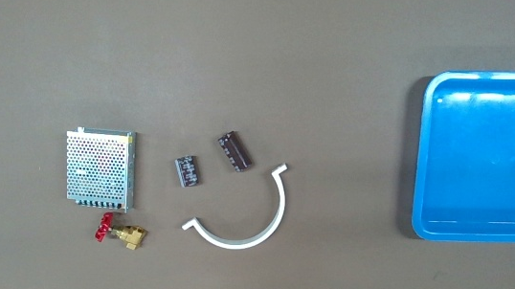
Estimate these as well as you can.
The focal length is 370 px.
### In the camera view, which way is the blue tray near x=479, y=173 from the white curved bracket: left or right?
[A] right
[B] left
A

### Does the perforated metal power supply have to shift right or left so it's in the horizontal middle of the photo?
[A] right
[B] left
A

### The blue tray near x=479, y=173 is the goal: which vertical direction on screen gets the white curved bracket there?
[A] up
[B] down
A

### Is the perforated metal power supply narrower than 200 millimeters or not?
[A] No
[B] Yes
B

